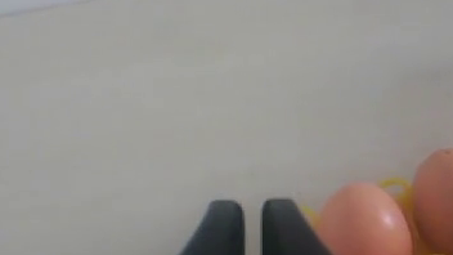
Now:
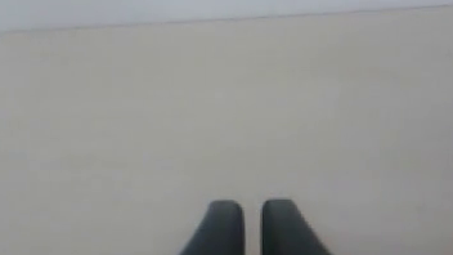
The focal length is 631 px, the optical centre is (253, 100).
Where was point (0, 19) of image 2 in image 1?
out of view
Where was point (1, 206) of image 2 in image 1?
out of view
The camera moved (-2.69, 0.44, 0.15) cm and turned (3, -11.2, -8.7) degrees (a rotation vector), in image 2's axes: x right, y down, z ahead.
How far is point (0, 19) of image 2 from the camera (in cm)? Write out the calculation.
Match in image 1: out of view, so can't triangulate
Depth ≈ 60.0 cm
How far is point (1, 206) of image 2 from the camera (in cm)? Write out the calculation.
Match in image 1: out of view, so can't triangulate
Depth ≈ 37.7 cm
